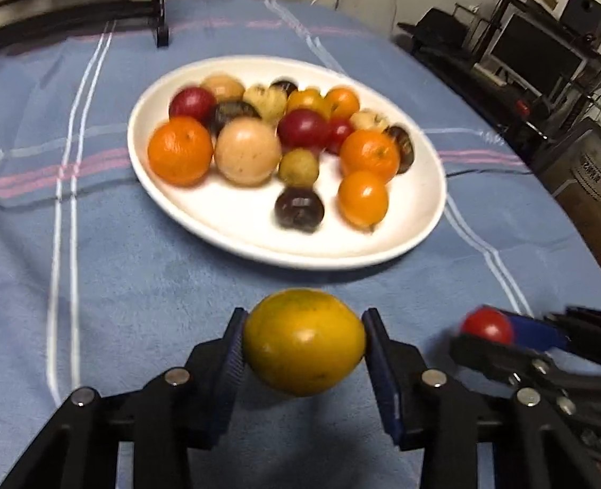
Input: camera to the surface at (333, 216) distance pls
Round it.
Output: About 9 inches from the camera.
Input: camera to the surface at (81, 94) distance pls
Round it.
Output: About 10 inches from the camera.
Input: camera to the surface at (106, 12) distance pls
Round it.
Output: About 13 inches from the camera.
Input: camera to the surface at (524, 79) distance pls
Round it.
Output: About 41 inches from the camera.
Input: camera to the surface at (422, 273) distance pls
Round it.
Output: About 9 inches from the camera.
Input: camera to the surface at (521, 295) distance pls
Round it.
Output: About 9 inches from the camera.
